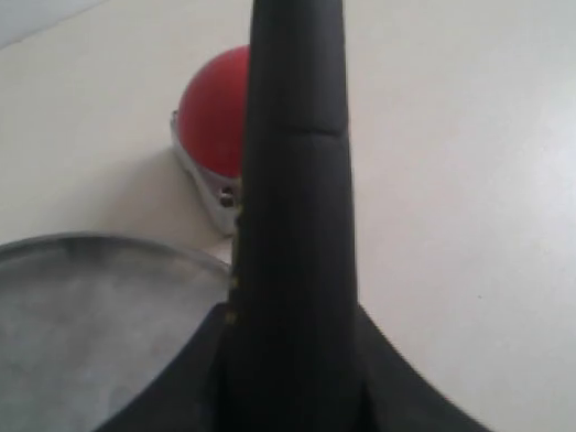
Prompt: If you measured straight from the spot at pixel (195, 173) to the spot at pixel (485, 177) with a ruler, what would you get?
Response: approximately 6.7 inches

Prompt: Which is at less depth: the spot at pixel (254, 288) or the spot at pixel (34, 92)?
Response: the spot at pixel (254, 288)

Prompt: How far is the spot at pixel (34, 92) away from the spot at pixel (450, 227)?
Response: approximately 11.3 inches

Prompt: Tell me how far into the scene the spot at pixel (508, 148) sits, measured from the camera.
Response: approximately 13.3 inches

